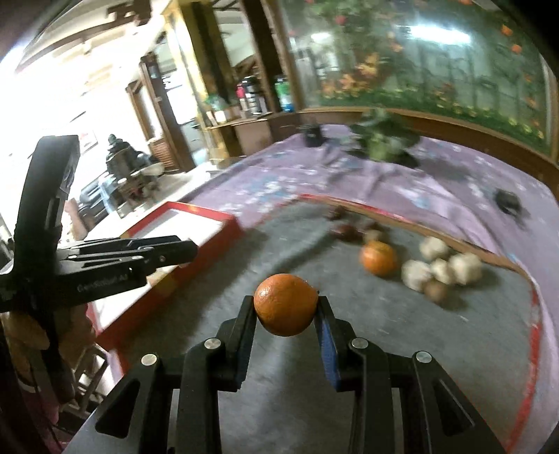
Question: Which object has the greater depth, the purple cloth at (447, 194) or the orange fruit at (286, 301)? Reply in plain English.
Answer: Looks like the purple cloth.

Question: Any idea how wide the orange fruit at (286, 301) is in mm? Reply in plain English.
Answer: I'd say 33 millimeters.

